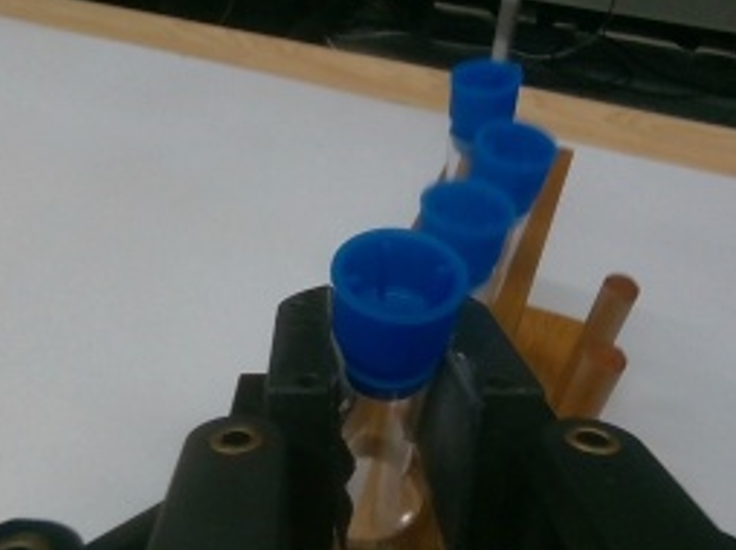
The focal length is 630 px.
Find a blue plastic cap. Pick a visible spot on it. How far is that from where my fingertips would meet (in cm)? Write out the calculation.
Where the fingertips would meet: at (364, 345), depth ~ 11.2 cm
Blue plastic cap: at (386, 363), depth ~ 8.1 cm
Forward = object depth - fingertip depth = 8.1 - 11.2 = -3.1 cm
Right of the fingertips ~ 0.0 cm
Down from the fingertips ~ 0.0 cm
Straight-line distance = sqrt(forward**2 + right**2 + down**2) = sqrt((-3.1)**2 + 0.0**2 + 0.0**2) = 3.1 cm
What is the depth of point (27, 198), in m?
0.330
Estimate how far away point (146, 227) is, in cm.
31.1
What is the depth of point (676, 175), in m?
0.335
